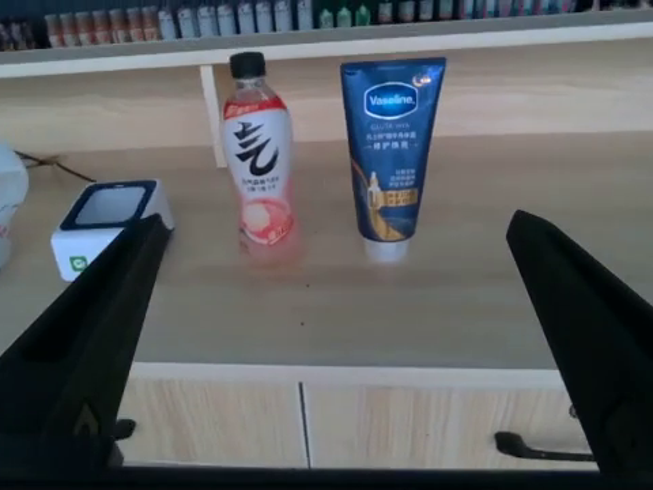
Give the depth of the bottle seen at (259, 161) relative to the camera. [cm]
37.3 cm, roughly.
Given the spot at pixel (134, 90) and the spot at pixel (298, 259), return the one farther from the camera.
The spot at pixel (134, 90) is farther.
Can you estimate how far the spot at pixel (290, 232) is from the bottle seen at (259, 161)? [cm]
Approximately 8.5 cm.
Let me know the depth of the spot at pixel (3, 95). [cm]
Roughly 73.8 cm from the viewpoint.
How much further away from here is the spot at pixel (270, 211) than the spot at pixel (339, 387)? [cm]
The spot at pixel (270, 211) is 6.0 cm farther back.
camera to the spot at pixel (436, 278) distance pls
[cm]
Looks like 43.1 cm.
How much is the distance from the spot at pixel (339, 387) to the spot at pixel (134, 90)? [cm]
Straight line: 61.8 cm.
